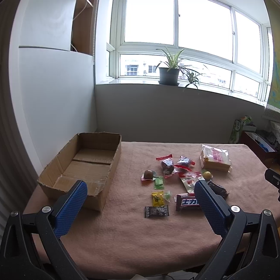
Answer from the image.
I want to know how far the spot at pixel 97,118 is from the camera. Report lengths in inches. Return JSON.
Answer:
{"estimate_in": 34.9}
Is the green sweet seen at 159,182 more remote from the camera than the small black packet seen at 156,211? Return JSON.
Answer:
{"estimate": true}
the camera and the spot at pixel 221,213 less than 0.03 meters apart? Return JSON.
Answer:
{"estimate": false}
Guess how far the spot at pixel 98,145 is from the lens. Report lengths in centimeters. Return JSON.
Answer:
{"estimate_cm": 44.8}
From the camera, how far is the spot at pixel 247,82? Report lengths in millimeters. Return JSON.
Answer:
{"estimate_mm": 1365}
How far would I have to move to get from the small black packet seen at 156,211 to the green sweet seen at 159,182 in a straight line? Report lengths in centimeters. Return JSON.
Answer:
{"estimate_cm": 8.9}
